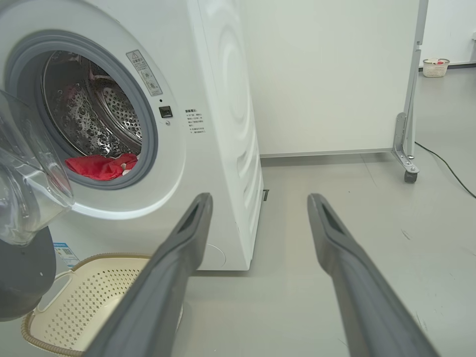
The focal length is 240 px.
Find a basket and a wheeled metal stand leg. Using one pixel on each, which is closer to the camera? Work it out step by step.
Basket: pixel (434, 65), depth ≈ 199.7 cm
Wheeled metal stand leg: pixel (412, 170), depth ≈ 86.0 cm
Depths: 86.0 < 199.7
Closer to the camera: wheeled metal stand leg
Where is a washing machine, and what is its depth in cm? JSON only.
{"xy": [123, 68], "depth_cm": 40.2}
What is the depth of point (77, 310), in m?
0.54
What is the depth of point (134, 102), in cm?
42.4
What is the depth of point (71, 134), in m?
0.59
